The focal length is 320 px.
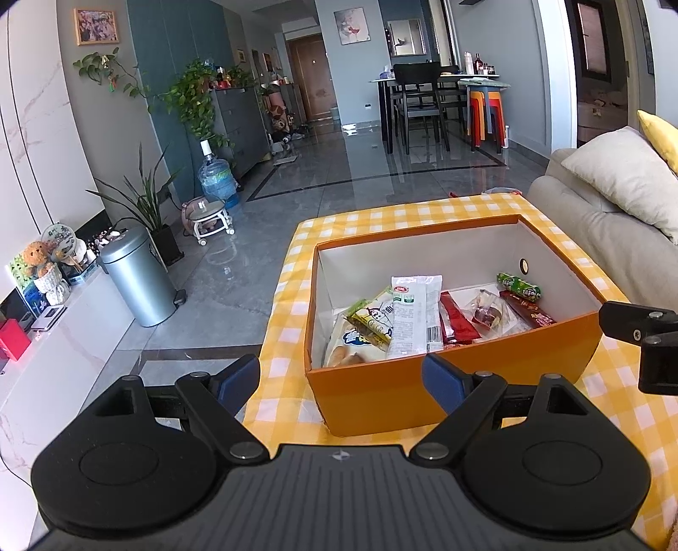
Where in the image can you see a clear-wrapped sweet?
(485, 314)

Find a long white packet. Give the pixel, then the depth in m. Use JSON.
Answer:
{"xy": [412, 314], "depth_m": 0.341}

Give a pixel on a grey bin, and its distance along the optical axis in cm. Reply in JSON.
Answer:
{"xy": [138, 275], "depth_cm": 109.6}

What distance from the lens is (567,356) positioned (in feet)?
0.795

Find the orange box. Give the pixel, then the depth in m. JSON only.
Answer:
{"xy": [393, 396], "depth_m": 0.256}

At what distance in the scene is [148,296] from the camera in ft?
3.778

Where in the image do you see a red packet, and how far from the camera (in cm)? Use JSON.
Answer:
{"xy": [458, 324], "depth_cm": 35.4}

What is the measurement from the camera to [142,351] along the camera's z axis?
107.9 cm

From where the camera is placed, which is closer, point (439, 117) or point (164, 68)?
point (164, 68)

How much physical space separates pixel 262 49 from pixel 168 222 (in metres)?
3.835

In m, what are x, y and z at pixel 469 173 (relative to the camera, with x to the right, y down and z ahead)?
(0.916, -0.786, 2.039)

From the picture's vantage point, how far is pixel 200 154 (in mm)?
2294

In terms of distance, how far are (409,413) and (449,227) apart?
0.241m

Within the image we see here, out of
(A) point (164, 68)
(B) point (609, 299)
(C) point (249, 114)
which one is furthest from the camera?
(C) point (249, 114)

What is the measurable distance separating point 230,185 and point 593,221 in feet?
7.379

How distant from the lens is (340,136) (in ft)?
12.740

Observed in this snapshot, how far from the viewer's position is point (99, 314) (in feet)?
3.513

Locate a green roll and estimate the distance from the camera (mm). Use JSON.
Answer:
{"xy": [518, 285], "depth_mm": 382}

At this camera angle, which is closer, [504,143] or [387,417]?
[387,417]

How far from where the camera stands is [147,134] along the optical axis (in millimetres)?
1691

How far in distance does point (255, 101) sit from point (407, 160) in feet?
6.229

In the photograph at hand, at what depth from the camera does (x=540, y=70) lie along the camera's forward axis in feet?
5.108

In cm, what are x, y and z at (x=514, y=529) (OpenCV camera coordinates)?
(3.0, 4.2, 3.6)
